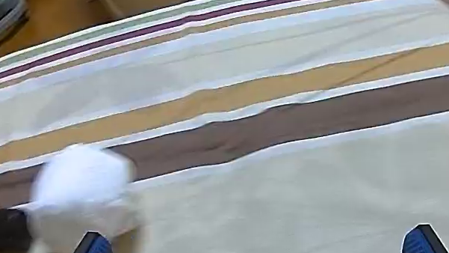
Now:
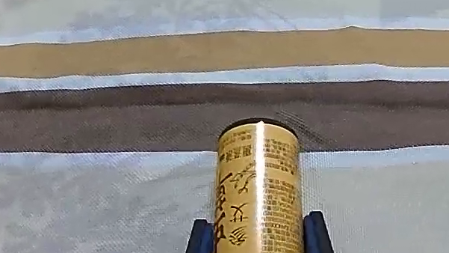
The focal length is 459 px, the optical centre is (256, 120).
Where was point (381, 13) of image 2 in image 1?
[34, 126]
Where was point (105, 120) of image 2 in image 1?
out of view
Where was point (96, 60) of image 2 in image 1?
out of view
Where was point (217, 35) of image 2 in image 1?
out of view
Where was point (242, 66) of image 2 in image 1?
out of view
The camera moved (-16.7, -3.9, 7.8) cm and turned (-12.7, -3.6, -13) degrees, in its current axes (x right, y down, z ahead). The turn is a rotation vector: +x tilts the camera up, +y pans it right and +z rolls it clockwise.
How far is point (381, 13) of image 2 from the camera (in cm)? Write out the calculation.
Match in image 1: (34, 126)
Lens distortion: too large to triangulate
Depth ≈ 18.6 cm
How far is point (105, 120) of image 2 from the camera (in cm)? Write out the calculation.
Match in image 1: out of view, so can't triangulate
Depth ≈ 15.6 cm
